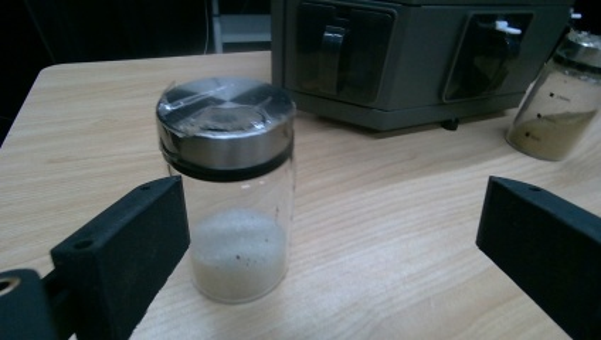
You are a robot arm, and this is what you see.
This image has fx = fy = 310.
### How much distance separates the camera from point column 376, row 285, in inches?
In this image, the depth of point column 376, row 285 is roughly 6.5 in.

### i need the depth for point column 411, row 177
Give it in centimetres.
Point column 411, row 177 sits 23.5 cm from the camera.

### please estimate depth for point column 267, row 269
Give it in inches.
From the viewpoint of this photo, point column 267, row 269 is 5.6 in away.

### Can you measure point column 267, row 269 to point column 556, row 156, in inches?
Taking depth into account, point column 267, row 269 and point column 556, row 156 are 10.5 in apart.

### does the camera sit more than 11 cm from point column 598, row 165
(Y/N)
Y

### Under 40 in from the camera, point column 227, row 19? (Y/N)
N

